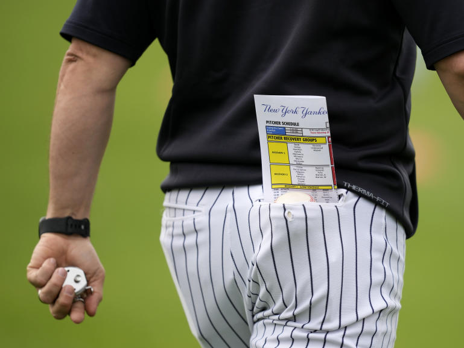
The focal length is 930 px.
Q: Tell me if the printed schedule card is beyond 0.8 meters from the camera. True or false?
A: true
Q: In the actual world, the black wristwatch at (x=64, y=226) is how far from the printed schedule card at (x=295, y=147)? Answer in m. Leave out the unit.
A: 0.39
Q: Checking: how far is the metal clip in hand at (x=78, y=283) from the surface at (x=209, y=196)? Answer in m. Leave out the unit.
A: 0.25
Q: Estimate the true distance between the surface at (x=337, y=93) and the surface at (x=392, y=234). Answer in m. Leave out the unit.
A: 0.20
